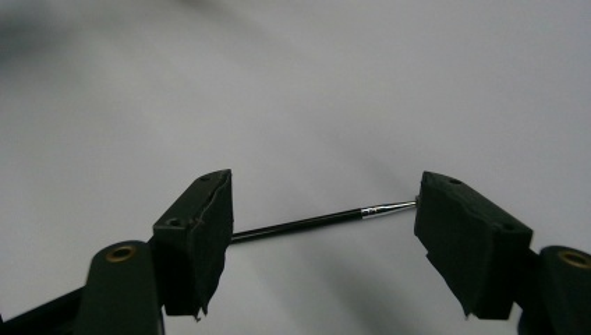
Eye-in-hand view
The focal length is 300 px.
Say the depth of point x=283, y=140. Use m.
0.203 m.
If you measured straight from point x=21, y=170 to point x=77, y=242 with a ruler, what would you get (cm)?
9.1 cm.
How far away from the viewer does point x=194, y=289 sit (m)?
0.067 m.
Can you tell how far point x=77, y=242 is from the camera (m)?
0.187 m.
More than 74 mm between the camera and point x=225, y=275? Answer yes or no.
Yes.
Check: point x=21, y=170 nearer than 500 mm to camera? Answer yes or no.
Yes.
